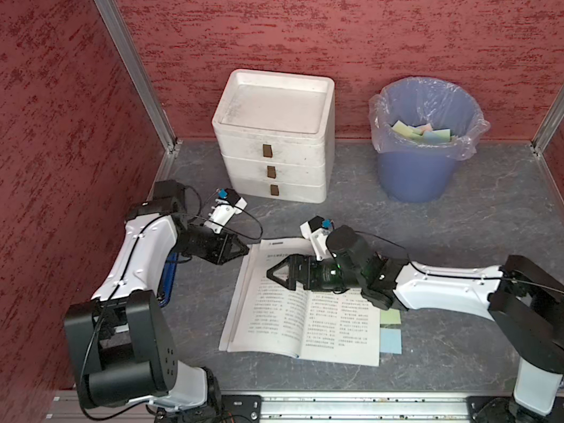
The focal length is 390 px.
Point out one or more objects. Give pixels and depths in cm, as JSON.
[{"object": "white three-drawer storage box", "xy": [276, 140], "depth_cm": 90.7}, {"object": "blue plastic trash bin", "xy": [421, 145], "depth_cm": 84.6}]
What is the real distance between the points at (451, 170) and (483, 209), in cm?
19.1
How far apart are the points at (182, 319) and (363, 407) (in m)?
0.43
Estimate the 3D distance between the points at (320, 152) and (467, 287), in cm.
49.9
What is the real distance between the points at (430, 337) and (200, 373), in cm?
48.3
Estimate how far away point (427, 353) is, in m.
0.83
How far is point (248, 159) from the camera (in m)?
0.97
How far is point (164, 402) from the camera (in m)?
0.53
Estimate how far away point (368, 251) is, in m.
0.68
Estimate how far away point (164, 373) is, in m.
0.45
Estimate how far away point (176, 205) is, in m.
0.64
